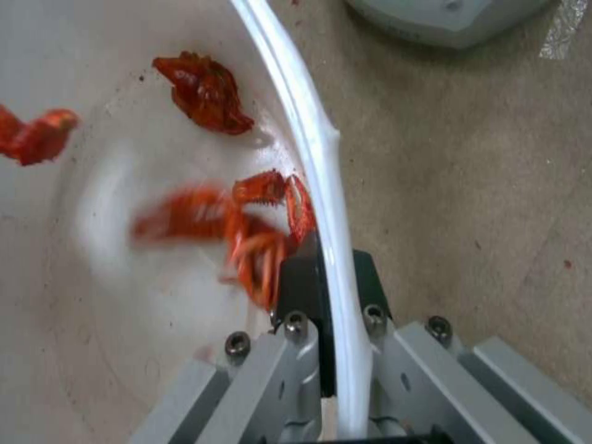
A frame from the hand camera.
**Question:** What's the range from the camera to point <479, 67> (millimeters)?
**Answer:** I'd estimate 633 millimetres.

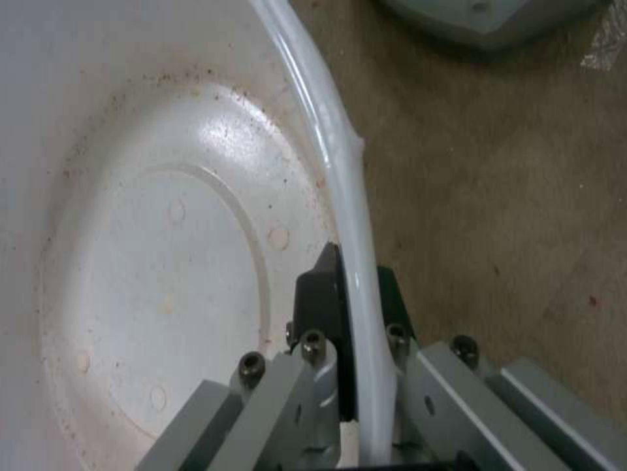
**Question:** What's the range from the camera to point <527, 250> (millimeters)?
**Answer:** I'd estimate 606 millimetres.

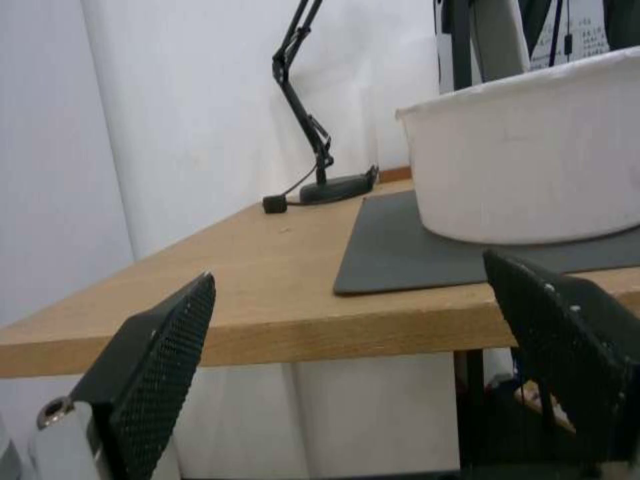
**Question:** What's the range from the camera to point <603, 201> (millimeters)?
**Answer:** I'd estimate 226 millimetres.

